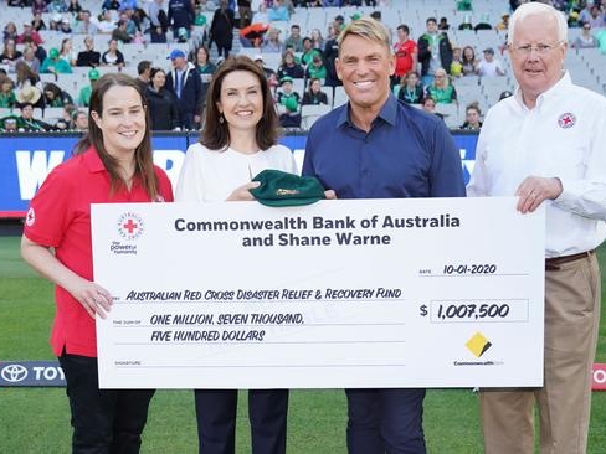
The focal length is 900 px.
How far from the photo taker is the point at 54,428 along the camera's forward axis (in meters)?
5.12

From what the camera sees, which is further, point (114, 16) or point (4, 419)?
point (114, 16)

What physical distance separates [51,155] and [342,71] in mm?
8939

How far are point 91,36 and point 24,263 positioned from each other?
11.1 meters

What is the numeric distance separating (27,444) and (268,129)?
7.63 ft

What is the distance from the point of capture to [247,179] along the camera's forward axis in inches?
147

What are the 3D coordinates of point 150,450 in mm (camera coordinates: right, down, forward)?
(-809, 1192, 4817)

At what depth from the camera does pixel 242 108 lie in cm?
373

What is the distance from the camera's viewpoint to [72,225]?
3.58 metres

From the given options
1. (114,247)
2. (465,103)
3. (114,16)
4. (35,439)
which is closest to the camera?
(114,247)

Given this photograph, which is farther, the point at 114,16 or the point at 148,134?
the point at 114,16

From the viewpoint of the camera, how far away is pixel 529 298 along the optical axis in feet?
11.3

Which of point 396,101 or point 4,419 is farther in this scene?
point 4,419

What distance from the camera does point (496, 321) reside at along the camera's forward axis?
347 cm

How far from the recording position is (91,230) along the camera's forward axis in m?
3.54

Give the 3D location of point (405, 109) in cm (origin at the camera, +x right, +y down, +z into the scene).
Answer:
(40, -46, 353)

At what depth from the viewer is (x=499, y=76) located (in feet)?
59.4

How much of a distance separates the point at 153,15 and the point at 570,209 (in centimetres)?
1986

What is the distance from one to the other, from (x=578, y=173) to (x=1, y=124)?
12862 mm

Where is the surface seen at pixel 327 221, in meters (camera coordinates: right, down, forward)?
(0.09, -0.02, 3.43)

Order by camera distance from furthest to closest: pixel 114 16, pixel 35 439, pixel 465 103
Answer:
1. pixel 114 16
2. pixel 465 103
3. pixel 35 439

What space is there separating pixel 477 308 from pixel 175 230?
47.4 inches

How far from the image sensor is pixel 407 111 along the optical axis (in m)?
3.53
